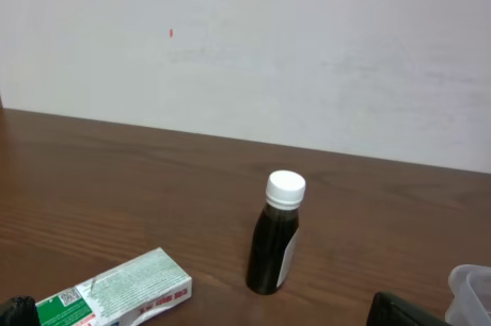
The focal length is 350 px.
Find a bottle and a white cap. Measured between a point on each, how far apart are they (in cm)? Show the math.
Bottle: at (274, 235), depth ≈ 28.7 cm
White cap: at (286, 181), depth ≈ 27.3 cm
Difference across the image ≈ 4.5 cm
Depth difference = 28.7 - 27.3 = 1.4 cm
Straight-line distance = √(difference across the image² + depth difference²) = √(4.5² + 1.4²) = 4.7 cm
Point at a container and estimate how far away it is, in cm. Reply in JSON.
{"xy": [488, 320], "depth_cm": 18.0}
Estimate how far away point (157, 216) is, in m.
0.414
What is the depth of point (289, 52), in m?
0.526
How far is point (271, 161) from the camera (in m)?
0.553
